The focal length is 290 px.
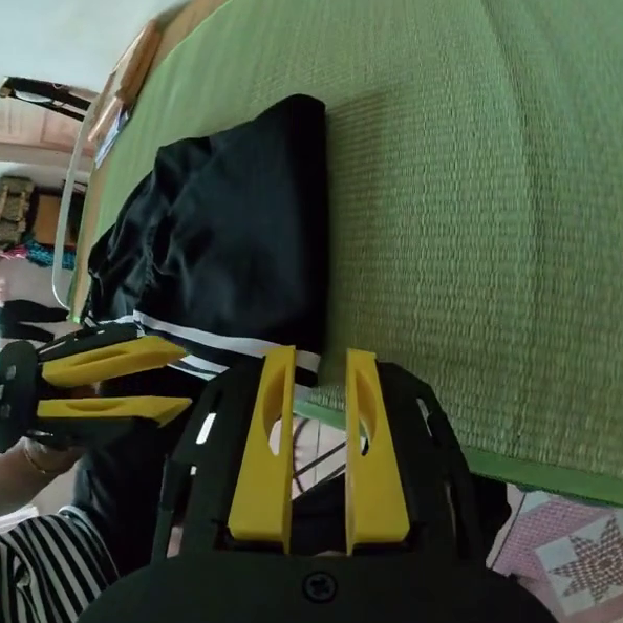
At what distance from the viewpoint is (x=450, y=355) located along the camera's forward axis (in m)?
0.149

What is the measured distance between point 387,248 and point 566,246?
104 millimetres

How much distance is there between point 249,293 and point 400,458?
0.577 feet

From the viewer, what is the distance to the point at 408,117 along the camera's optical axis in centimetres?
17.6

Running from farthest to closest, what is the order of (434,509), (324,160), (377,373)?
(324,160) → (377,373) → (434,509)

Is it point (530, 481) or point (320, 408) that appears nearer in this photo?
point (530, 481)

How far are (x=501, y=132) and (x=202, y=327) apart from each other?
270mm

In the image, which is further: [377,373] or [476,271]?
[476,271]

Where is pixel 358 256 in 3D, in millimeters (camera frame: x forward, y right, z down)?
(189, 30, -36)

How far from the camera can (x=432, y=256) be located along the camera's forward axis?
162mm

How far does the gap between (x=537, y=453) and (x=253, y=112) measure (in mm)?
379

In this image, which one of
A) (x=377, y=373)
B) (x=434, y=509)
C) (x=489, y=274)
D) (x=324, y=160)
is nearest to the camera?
(x=434, y=509)

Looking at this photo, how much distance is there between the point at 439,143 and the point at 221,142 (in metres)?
0.226

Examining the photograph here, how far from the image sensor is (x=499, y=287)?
0.455 feet

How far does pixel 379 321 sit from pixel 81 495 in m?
0.478

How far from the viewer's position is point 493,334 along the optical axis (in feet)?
0.452

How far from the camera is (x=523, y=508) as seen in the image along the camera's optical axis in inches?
19.35

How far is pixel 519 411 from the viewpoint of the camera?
121mm

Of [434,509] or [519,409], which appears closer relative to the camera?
[434,509]

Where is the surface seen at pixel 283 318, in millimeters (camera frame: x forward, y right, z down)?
(198, -19, 4)

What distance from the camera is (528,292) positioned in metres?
0.129

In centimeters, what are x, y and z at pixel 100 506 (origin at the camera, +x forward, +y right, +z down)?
(28.5, -30.2, 25.3)

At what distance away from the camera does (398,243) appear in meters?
0.175
